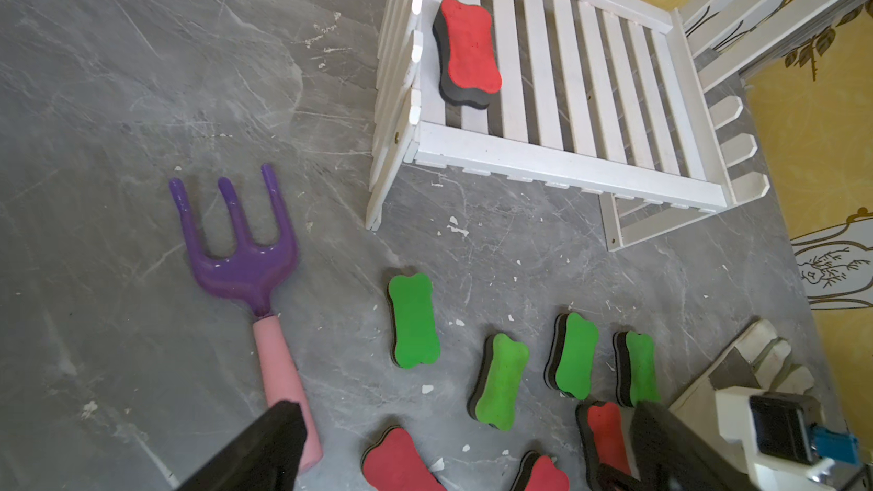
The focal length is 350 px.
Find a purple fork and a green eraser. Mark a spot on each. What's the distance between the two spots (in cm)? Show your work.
Purple fork: at (241, 277), depth ~ 26.8 cm
Green eraser: at (416, 340), depth ~ 29.3 cm
Offset across the image ~ 14.1 cm
Depth offset = 29.3 - 26.8 = 2.5 cm
Straight-line distance = sqrt(offset across the image**2 + depth offset**2) = sqrt(14.1**2 + 2.5**2) = 14.3 cm
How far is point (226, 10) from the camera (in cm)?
34.0
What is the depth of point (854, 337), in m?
0.552
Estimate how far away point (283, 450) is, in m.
0.090
